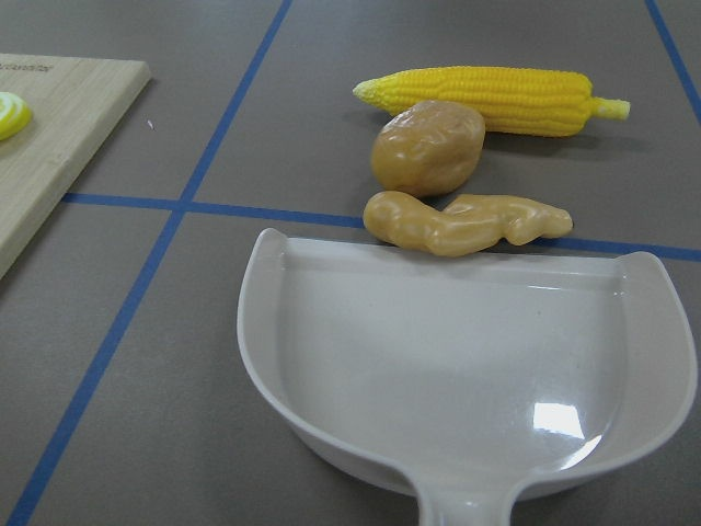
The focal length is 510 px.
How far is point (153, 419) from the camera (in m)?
0.272
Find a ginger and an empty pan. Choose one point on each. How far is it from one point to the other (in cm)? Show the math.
Ginger: at (459, 219), depth ≈ 31.7 cm
Empty pan: at (459, 362), depth ≈ 28.5 cm
Offset across the image ≈ 8.3 cm
Depth offset = 31.7 - 28.5 = 3.2 cm
Straight-line distance = √(offset across the image² + depth offset²) = √(8.3² + 3.2²) = 8.9 cm
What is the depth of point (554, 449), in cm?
25.3
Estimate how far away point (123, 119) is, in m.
0.444
